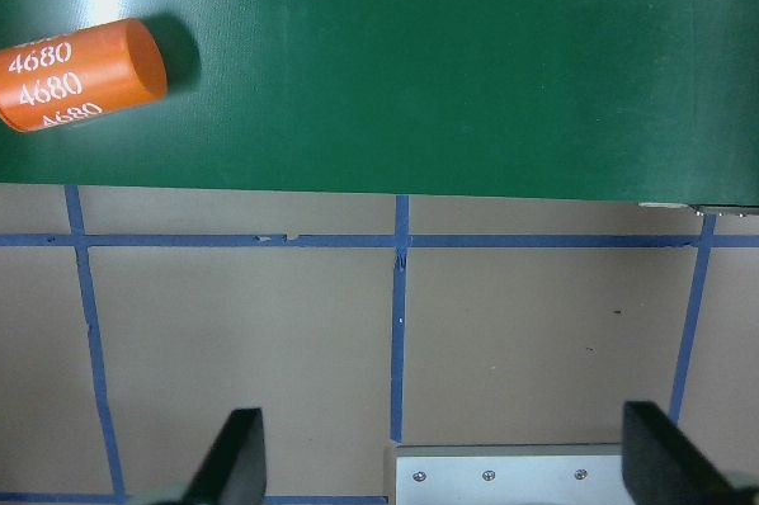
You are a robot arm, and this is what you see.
claw tip to the plain orange cylinder distance = 26.3cm.
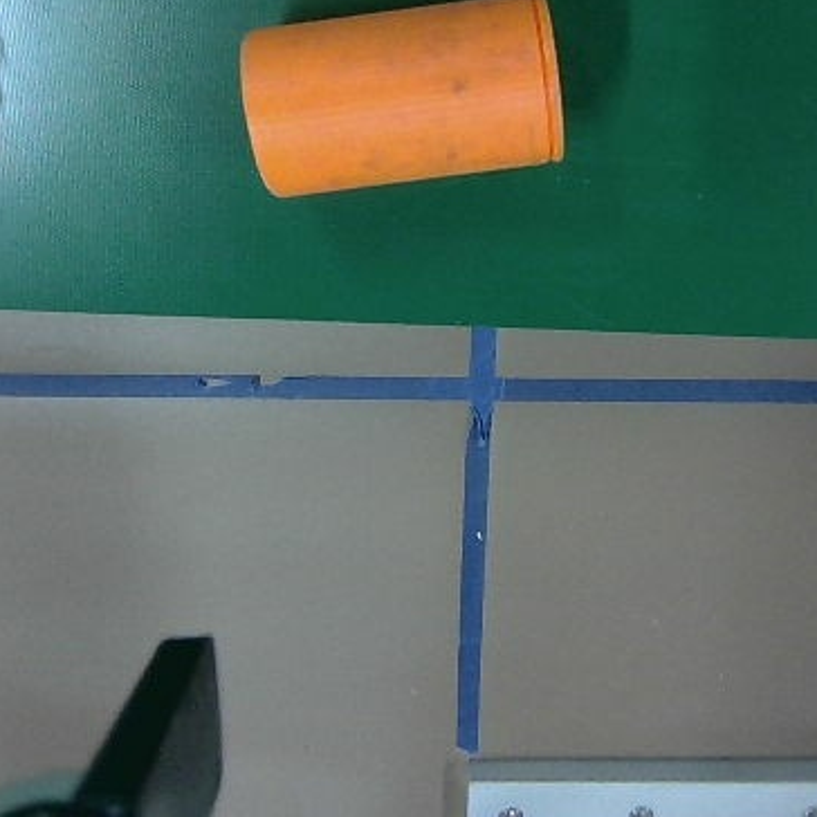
claw tip to the plain orange cylinder near (425,93) distance = 14.8cm.
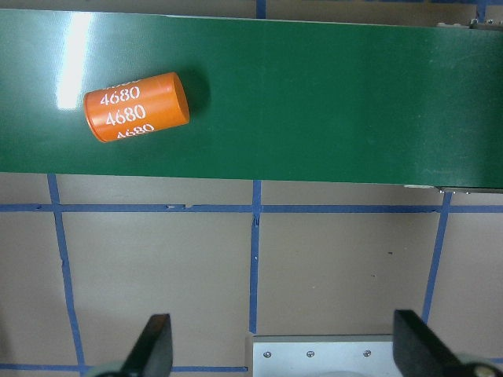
claw tip to the plain orange cylinder distance = 22.3cm.
